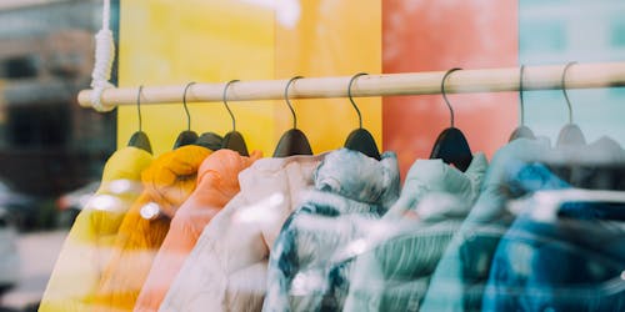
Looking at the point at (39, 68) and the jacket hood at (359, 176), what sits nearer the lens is the jacket hood at (359, 176).
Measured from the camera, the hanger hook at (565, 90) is 8.4 feet away.
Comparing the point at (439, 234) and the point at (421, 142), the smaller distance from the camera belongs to the point at (439, 234).
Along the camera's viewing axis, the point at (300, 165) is 9.1 feet out.
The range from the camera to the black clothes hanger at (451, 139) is 8.7 feet.
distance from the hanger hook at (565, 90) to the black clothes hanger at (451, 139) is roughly 0.9 feet
